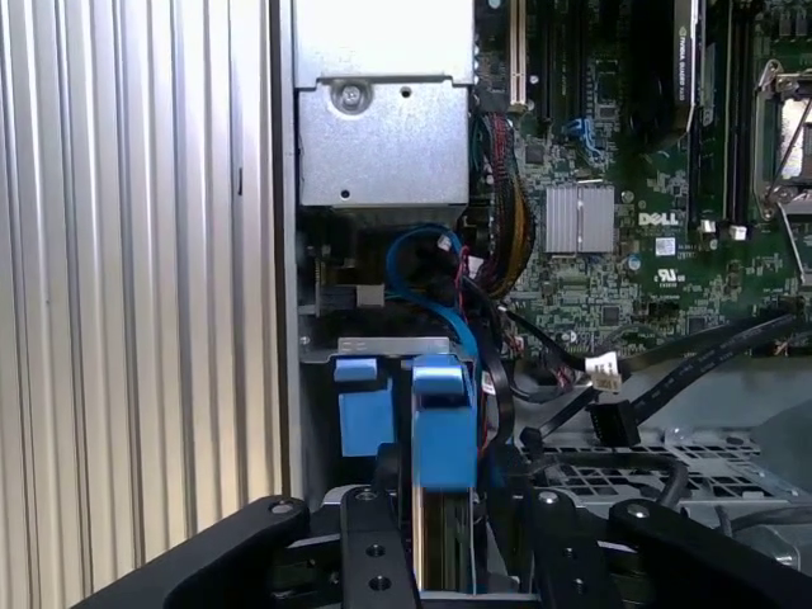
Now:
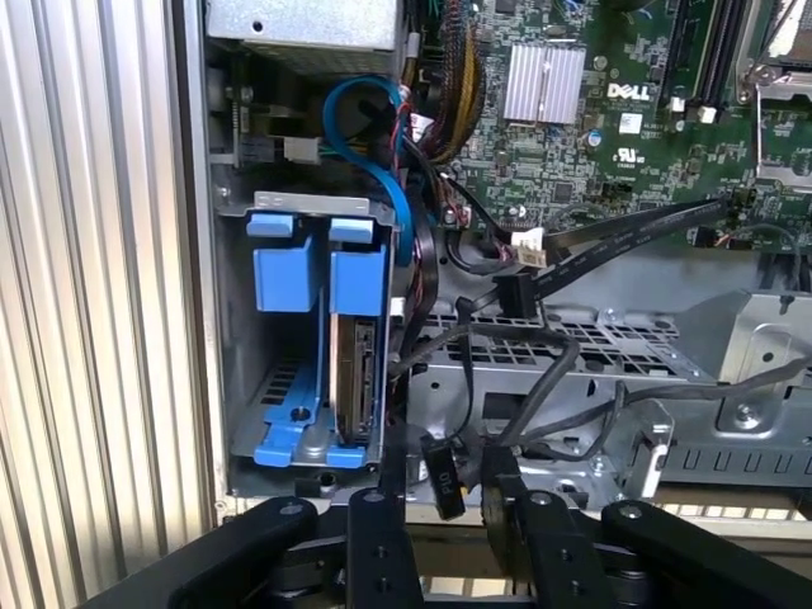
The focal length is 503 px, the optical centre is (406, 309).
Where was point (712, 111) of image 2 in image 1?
[742, 229]
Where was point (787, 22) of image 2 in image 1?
[793, 149]
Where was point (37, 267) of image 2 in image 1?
[96, 425]
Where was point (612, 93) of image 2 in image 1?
[643, 221]
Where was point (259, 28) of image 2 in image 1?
[346, 195]
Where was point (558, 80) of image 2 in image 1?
[592, 215]
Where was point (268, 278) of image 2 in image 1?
[352, 422]
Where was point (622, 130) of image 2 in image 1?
[658, 253]
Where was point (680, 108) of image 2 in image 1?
[711, 229]
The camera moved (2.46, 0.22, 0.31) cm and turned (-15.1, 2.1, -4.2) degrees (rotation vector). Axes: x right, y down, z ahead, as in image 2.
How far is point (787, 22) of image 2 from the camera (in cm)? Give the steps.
In image 1: (793, 149)
Lens distortion: small
Without the rotation = (793, 149) rotated by (15.1, -2.1, 4.2) degrees = (825, 26)
Disparity in x = 825 - 787 = 38 px
Pixels from centre = 825 - 406 = 419 px
Depth = (focal length × move right - pixels from centre × move ahead) / disparity = (503 × 2.46 - 419 × 0.31) / 38 = (1237.38 - 129.89) / 38 = 1107.49 / 38 = 29.1 cm
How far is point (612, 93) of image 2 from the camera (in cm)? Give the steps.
In image 1: (643, 221)
Lens distortion: small
Without the rotation = (643, 221) rotated by (15.1, -2.1, 4.2) degrees = (650, 96)
Disparity in x = 650 - 612 = 38 px
Pixels from centre = 650 - 406 = 244 px
Depth = (focal length × move right - pixels from centre × move ahead) / disparity = (503 × 2.46 - 244 × 0.31) / 38 = (1237.38 - 75.64) / 38 = 1161.74 / 38 = 30.6 cm
